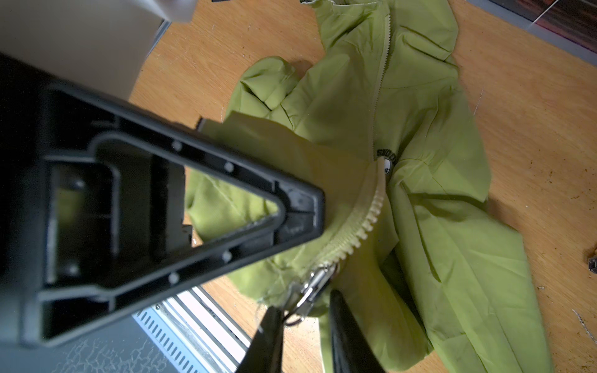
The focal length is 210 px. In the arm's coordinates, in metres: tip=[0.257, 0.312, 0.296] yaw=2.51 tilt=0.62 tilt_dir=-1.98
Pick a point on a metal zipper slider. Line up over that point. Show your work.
Metal zipper slider: at (320, 278)
Where the gripper would land: (302, 303)
Offset right in the image ≈ 0.010 m
Offset up in the image ≈ 0.012 m
Image right, in the arm's axes = (cos(yaw), sin(yaw)) = (cos(2.51), sin(2.51)) = (-0.807, 0.590)
Image up, in the arm's axes = (-sin(yaw), cos(yaw)) = (-0.590, -0.807)
Move = offset right · image right + offset up · image up = 0.010 · (-0.807, 0.590) + 0.012 · (-0.590, -0.807) = (-0.015, -0.004) m
Goal = tip + move = (0.257, 0.312) + (-0.015, -0.004) = (0.242, 0.308) m
Distance to move = √((-0.015)² + (-0.004)²) = 0.016 m
Lined up before the move (within 0.02 m)? 0.016 < 0.02, so yes
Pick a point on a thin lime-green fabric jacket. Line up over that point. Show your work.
Thin lime-green fabric jacket: at (370, 130)
Where the gripper would land: (302, 303)
Offset right in the image ≈ 0.079 m
Offset up in the image ≈ 0.172 m
Image right, in the arm's axes = (cos(yaw), sin(yaw)) = (cos(2.51), sin(2.51)) = (-0.807, 0.590)
Image up, in the arm's axes = (-sin(yaw), cos(yaw)) = (-0.590, -0.807)
Move = offset right · image right + offset up · image up = 0.079 · (-0.807, 0.590) + 0.172 · (-0.590, -0.807) = (-0.165, -0.092) m
Goal = tip + move = (0.257, 0.312) + (-0.165, -0.092) = (0.092, 0.220) m
Distance to move = √((-0.165)² + (-0.092)²) = 0.189 m
Lined up before the move (within 0.02 m)? 0.189 ≥ 0.02, so no
